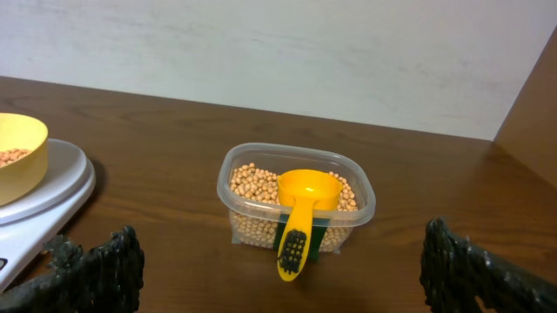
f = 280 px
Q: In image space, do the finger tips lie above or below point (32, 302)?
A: above
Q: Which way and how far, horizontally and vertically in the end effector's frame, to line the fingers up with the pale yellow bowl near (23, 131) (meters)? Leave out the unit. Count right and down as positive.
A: (-0.268, 0.029)
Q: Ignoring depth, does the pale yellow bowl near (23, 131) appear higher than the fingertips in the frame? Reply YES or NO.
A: YES
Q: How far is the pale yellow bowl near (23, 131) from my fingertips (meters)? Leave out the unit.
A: 0.339
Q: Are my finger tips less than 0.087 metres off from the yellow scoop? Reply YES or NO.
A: NO
